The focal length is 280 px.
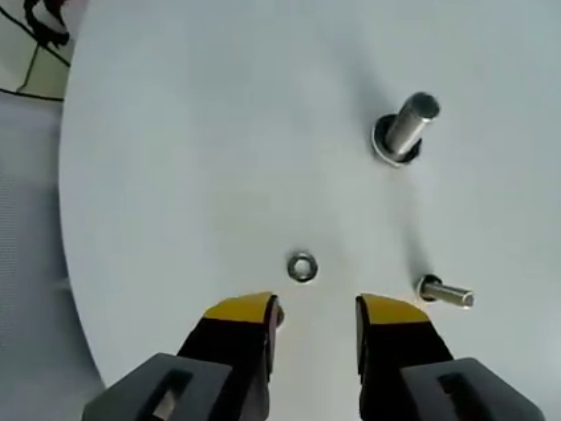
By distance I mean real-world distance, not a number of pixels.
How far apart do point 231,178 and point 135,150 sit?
92mm

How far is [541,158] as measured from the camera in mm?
172

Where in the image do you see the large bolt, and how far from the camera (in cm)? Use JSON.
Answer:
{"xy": [405, 129], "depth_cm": 14.3}

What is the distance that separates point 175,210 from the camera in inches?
7.91

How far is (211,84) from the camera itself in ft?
0.70

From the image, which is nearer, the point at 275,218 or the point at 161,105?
the point at 275,218

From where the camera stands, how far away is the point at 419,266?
0.580 ft

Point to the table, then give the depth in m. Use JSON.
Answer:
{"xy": [200, 90], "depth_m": 0.213}

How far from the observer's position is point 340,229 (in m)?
0.19

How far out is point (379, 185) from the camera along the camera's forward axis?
0.19 m

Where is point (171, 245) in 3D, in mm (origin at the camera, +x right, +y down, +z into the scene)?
(-81, 27, 198)

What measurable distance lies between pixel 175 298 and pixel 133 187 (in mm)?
93

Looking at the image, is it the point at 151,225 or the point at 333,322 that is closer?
the point at 333,322

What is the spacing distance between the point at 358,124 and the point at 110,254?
22.4 centimetres

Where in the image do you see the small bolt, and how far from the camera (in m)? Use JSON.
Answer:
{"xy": [444, 294], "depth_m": 0.141}

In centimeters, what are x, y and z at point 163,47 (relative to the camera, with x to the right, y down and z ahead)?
(-11.9, -15.5, 22.6)

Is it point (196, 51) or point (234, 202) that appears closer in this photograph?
point (234, 202)

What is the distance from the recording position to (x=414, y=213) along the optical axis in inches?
7.16

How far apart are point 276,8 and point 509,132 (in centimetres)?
24.7

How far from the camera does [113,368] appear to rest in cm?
19.1
